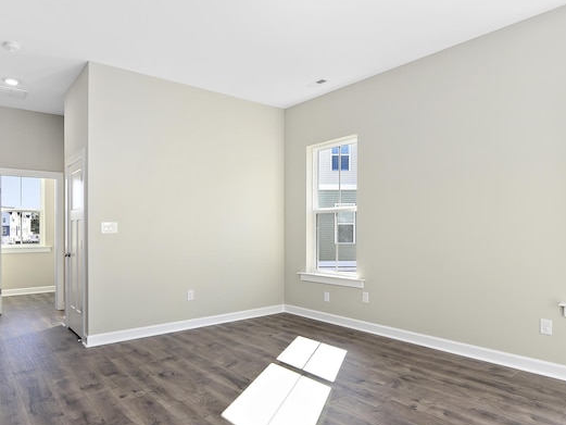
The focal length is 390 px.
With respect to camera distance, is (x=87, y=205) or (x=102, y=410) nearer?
(x=102, y=410)

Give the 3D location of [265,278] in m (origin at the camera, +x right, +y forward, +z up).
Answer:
(-0.25, 5.55, -0.95)

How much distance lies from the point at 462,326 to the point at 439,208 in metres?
1.15

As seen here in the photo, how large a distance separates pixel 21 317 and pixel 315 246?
13.7 feet

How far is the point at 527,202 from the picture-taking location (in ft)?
11.2

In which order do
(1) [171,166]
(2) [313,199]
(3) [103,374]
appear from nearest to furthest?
(3) [103,374], (1) [171,166], (2) [313,199]

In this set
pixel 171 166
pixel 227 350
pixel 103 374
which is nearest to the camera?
pixel 103 374

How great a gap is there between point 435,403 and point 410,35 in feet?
10.1

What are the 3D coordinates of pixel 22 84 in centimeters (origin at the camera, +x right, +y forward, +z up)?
(-317, 460, 156)

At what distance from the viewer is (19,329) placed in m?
4.55

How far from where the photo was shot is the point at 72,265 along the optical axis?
4582mm

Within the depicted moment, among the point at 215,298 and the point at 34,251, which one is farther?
the point at 34,251

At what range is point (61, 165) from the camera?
6009 mm

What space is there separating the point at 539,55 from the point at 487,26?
497 millimetres

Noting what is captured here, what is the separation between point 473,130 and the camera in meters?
3.76

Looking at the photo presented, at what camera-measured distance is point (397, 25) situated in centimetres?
349

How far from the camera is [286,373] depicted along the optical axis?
3252mm

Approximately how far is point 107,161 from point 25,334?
2260 millimetres

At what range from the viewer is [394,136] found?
4385 millimetres

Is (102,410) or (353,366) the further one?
(353,366)

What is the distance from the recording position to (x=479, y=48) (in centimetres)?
372

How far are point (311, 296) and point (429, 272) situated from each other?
178cm

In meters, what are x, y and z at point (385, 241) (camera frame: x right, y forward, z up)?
(1.14, 4.46, -0.33)
